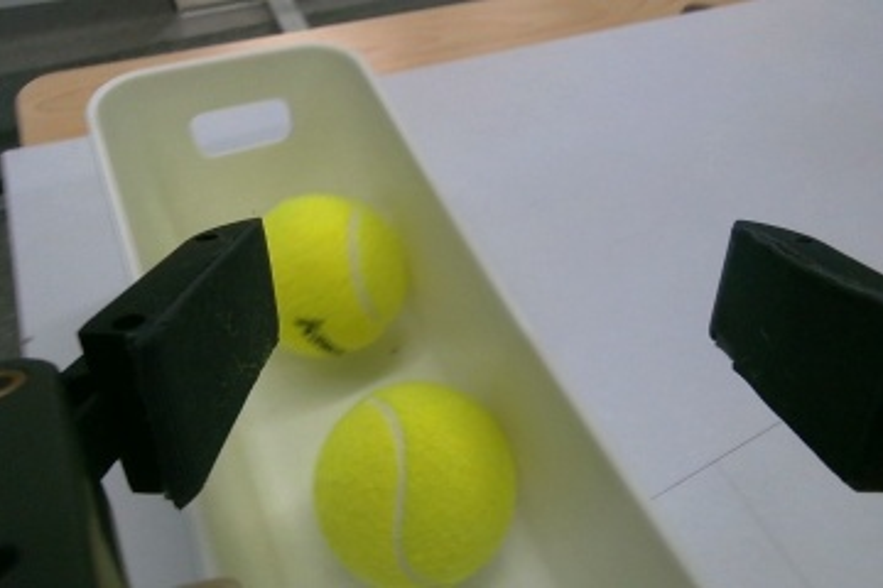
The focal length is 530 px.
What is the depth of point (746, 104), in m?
0.386
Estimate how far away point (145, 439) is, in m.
0.068
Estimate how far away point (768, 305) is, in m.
0.084
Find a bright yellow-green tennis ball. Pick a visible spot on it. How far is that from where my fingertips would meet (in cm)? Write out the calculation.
Where the fingertips would meet: pixel (484, 271), depth ≈ 10.8 cm
Bright yellow-green tennis ball: pixel (415, 466), depth ≈ 16.5 cm
Ahead = object depth - fingertip depth = 16.5 - 10.8 = 5.7 cm
Right of the fingertips ≈ -1.9 cm
Down from the fingertips ≈ 5.8 cm
Total distance = √(ahead² + right² + down²) = √(5.7² + (-1.9)² + 5.8²) = 8.4 cm
